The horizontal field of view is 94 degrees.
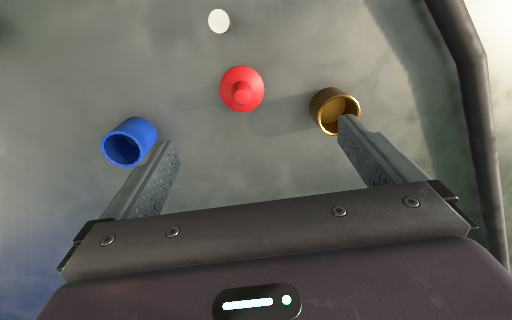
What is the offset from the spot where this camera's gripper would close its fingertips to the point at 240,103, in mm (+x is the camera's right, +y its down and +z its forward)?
(-15, -41, 66)

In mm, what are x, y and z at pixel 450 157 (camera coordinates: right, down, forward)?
(256, -3, 314)

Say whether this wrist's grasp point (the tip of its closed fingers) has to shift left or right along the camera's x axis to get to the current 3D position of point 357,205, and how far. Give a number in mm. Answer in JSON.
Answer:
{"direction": "right", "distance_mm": 30}

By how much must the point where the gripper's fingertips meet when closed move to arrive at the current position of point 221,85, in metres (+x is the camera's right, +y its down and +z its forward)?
(-0.036, -0.064, 0.084)

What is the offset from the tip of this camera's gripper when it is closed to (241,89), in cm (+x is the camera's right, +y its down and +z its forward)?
(-1.4, -5.3, 6.0)

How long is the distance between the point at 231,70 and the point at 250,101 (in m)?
0.036

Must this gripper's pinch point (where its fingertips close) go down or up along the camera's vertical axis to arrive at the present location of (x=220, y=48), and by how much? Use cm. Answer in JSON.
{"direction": "up", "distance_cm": 9.8}

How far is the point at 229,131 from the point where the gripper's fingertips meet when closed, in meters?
0.123

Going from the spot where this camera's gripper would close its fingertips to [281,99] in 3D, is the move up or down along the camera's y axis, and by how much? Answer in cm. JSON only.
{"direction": "up", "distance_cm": 5.4}

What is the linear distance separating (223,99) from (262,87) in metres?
0.043

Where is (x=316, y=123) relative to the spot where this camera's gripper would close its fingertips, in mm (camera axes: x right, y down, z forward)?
(65, -26, 92)

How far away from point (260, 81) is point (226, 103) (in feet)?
0.140

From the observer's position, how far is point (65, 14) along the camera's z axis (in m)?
0.218

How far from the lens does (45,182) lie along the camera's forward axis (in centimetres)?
29.9

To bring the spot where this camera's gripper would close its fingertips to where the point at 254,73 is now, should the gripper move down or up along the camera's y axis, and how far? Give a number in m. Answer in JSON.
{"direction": "up", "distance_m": 0.075}

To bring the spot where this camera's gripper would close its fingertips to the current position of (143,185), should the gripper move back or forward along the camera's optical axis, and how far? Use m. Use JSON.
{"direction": "back", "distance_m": 0.044}

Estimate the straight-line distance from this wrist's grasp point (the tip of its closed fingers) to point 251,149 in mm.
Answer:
130

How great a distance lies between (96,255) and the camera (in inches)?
2.73

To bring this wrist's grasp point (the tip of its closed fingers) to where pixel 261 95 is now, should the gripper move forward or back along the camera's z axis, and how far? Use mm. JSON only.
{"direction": "forward", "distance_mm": 91}

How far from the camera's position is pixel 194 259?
0.208 feet
